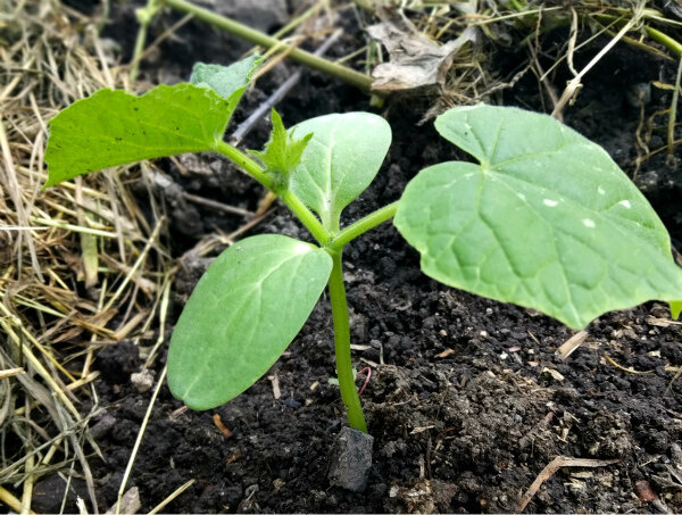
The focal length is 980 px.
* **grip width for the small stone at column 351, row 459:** 1.1 cm
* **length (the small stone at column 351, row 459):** 1.6 cm
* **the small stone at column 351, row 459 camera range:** 26.8 cm
